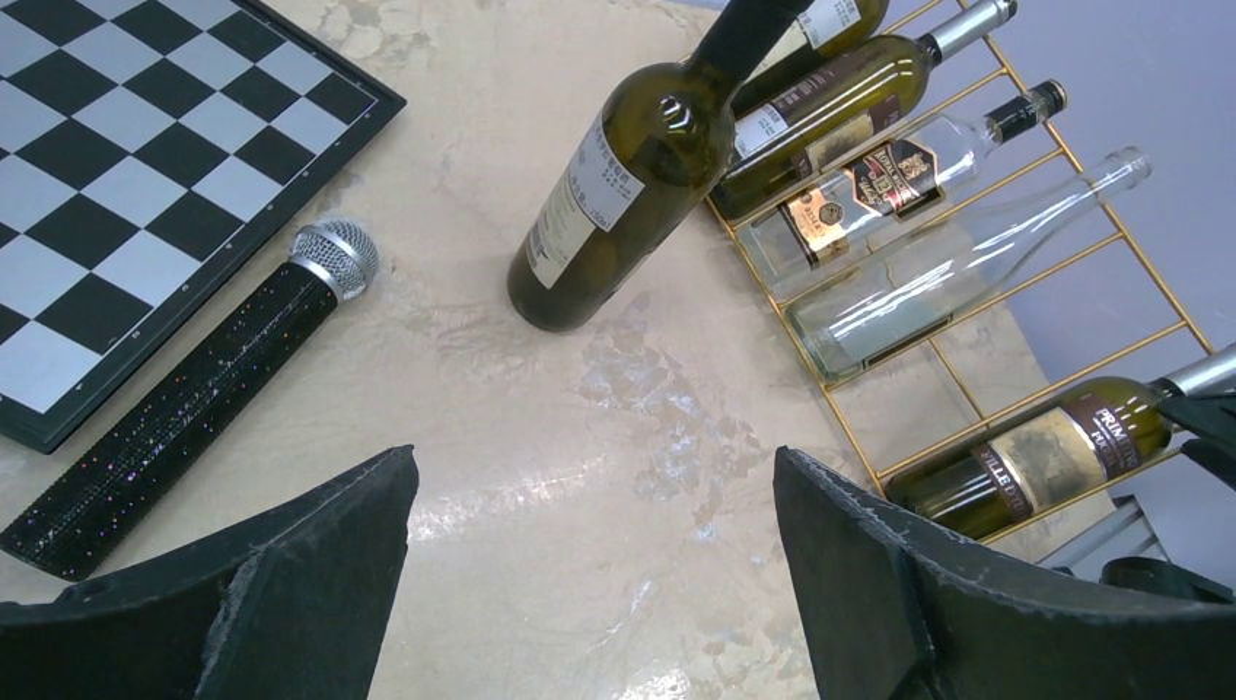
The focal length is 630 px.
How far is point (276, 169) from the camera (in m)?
0.401
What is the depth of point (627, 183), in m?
0.326
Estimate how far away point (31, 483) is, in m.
0.301
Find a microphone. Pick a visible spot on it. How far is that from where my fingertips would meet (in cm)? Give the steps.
Where the fingertips would meet: at (593, 458), depth ≈ 14.8 cm
Microphone: at (92, 506), depth ≈ 28.3 cm
Forward = object depth - fingertip depth = 28.3 - 14.8 = 13.5 cm
Right of the fingertips ≈ -23.7 cm
Down from the fingertips ≈ 4.5 cm
Total distance = √(forward² + right² + down²) = √(13.5² + (-23.7)² + 4.5²) = 27.6 cm
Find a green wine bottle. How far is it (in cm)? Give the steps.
Location: (1083, 438)
Edges: (1051, 400), (1092, 487)
Span in the image = √((1092 - 1051)² + (487 - 400)²) = 96 px
Physical span ≈ 7.0 cm
Distance = focal length · physical span / span in the image = 630 · 7.0 / 96 = 45.9 cm
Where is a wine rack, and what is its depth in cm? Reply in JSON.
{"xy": [882, 470], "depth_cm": 56.4}
